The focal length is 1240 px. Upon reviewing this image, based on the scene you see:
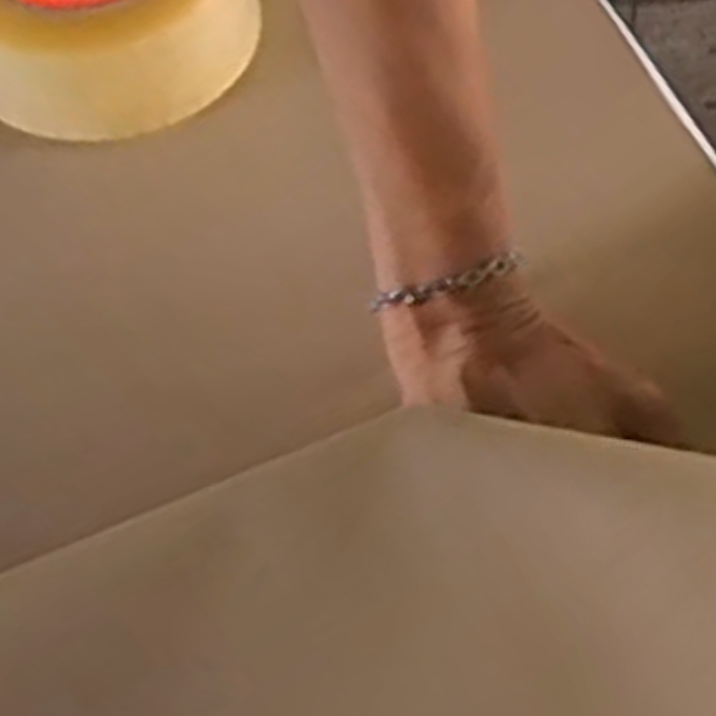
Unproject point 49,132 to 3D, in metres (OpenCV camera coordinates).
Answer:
(-0.125, -0.095, 0.540)

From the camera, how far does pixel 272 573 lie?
14.61 inches

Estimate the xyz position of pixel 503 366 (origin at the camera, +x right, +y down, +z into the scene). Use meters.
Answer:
(0.049, 0.003, 0.420)

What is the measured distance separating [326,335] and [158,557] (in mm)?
243

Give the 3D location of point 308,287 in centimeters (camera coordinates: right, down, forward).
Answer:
(-2.2, -3.4, 59.9)

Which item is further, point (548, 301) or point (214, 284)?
point (214, 284)

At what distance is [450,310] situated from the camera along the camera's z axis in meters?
0.421

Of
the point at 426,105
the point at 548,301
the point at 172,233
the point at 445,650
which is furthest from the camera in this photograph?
the point at 172,233

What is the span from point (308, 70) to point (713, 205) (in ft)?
0.629

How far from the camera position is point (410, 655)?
13.93 inches

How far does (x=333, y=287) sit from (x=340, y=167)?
0.190 ft

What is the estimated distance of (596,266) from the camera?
49.9 centimetres

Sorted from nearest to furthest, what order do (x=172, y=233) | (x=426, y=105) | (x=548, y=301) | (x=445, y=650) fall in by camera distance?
1. (x=445, y=650)
2. (x=426, y=105)
3. (x=548, y=301)
4. (x=172, y=233)

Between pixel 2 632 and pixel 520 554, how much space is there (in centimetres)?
14.6

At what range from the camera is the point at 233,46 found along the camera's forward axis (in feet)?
1.781

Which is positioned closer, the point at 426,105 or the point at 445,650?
the point at 445,650

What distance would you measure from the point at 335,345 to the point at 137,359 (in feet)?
0.298

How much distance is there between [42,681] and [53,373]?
0.747 ft

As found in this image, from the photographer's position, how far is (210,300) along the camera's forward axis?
1.934ft

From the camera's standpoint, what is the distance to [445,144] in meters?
0.402

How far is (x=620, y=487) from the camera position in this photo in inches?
14.12

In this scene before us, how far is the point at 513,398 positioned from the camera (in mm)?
416

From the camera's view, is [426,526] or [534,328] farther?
[534,328]
